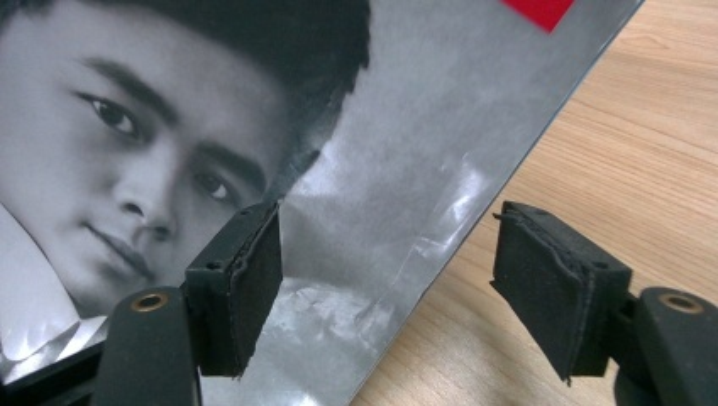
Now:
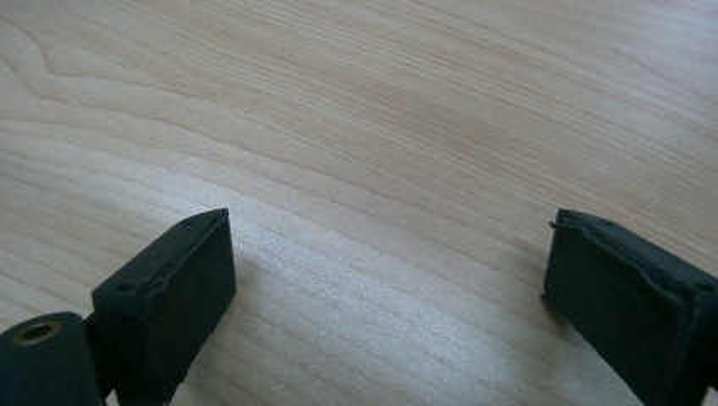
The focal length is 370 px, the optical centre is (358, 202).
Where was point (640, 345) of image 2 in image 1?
on the gripper
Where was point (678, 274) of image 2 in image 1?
on the gripper
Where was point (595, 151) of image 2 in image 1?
out of view
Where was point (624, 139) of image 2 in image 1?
out of view
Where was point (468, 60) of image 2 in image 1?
[642, 163]
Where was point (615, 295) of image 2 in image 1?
on the gripper
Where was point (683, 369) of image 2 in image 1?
on the gripper
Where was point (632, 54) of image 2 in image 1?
out of view
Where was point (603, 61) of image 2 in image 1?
out of view
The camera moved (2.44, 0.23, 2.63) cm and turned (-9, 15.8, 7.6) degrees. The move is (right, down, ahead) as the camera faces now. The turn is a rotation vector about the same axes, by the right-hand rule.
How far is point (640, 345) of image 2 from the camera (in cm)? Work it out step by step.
Match in image 1: it moves with the camera, so can't triangulate
Estimated depth: about 6.3 cm
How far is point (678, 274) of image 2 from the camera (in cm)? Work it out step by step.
Match in image 1: it moves with the camera, so can't triangulate
Estimated depth: about 5.8 cm
